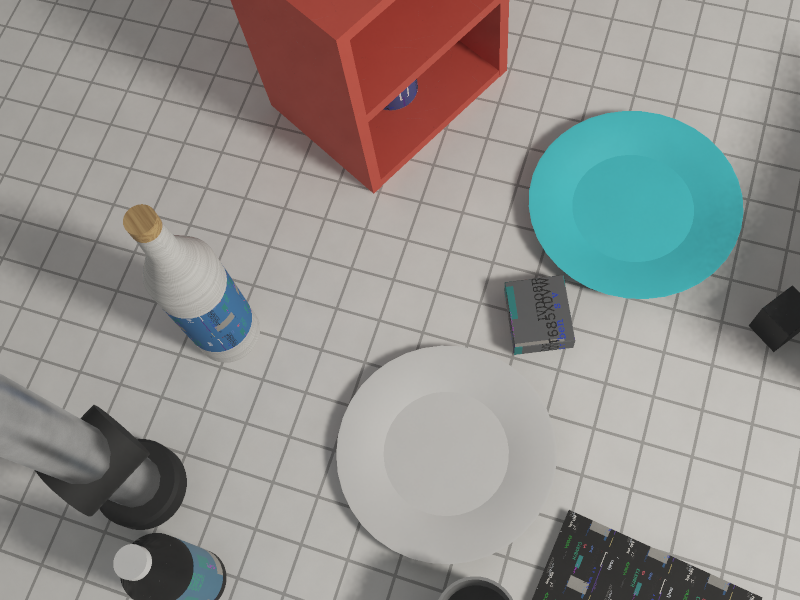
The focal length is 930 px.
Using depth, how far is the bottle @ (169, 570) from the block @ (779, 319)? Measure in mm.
667 mm
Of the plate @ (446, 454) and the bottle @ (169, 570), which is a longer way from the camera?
the plate
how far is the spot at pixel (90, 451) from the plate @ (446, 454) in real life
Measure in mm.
380 mm
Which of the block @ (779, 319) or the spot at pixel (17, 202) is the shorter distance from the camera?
the block @ (779, 319)
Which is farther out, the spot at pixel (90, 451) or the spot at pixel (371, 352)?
the spot at pixel (371, 352)
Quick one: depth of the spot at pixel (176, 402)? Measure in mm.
1068 mm
